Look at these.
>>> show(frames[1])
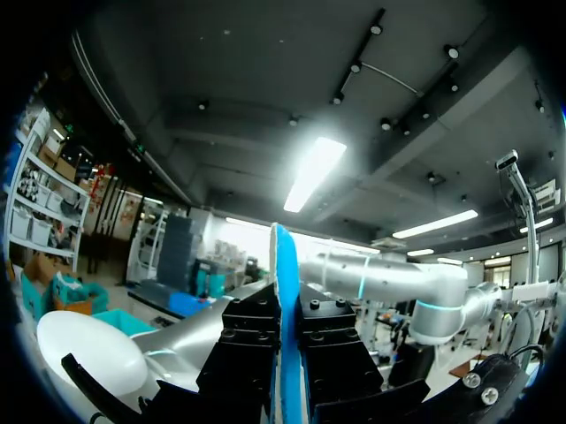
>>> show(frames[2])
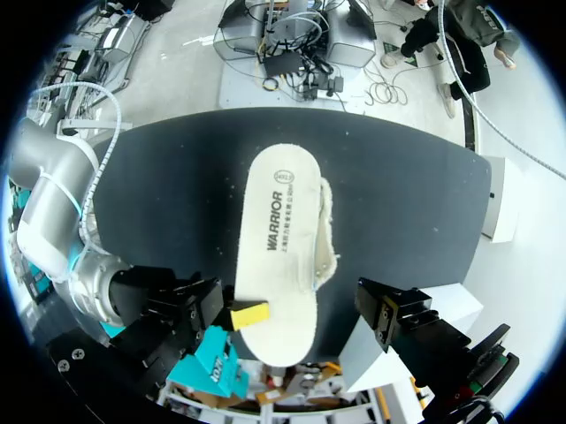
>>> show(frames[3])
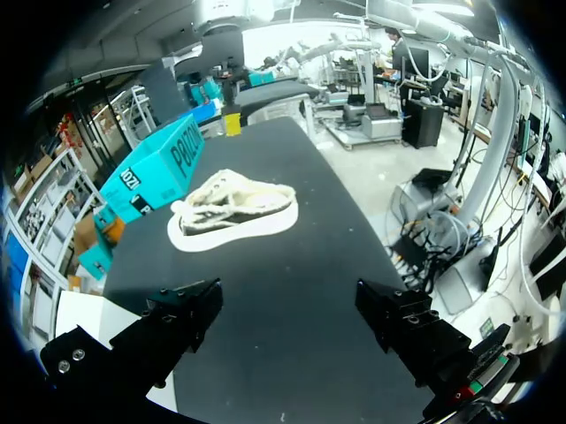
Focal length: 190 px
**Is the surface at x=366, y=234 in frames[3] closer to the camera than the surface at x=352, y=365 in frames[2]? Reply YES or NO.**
YES

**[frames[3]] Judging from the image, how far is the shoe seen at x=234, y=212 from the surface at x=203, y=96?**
~1.84 m

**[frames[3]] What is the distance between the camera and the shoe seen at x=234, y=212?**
~0.27 m

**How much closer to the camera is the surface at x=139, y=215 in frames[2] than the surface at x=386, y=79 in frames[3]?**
1.24 m

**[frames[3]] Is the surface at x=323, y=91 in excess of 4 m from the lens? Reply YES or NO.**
NO

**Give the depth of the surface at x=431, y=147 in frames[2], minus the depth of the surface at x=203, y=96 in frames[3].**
-1.15 m

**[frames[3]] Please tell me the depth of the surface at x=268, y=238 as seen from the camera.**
~0.32 m

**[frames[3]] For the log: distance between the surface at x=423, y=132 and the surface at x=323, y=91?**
~2.16 m

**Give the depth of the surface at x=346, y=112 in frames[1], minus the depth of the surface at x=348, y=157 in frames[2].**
1.55 m

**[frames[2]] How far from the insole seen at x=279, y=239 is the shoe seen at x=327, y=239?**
~0.12 m

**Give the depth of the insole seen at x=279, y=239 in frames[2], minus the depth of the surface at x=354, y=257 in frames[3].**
-0.10 m

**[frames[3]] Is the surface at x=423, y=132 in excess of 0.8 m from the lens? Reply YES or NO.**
YES

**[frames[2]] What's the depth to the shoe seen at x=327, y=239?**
~0.26 m

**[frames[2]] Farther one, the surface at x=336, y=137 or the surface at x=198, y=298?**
The surface at x=336, y=137

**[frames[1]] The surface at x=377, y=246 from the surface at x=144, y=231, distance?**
~5.97 m

